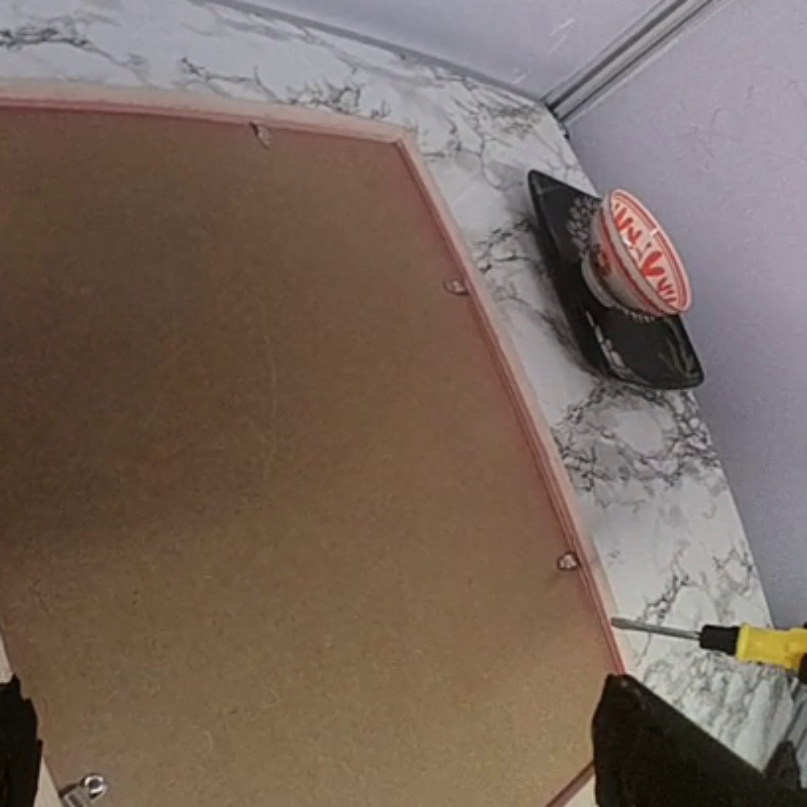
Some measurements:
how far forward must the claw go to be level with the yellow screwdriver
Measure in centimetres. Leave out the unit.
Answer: 10
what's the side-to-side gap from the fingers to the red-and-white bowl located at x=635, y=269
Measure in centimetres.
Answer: right: 24
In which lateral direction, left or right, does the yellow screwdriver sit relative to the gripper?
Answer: right
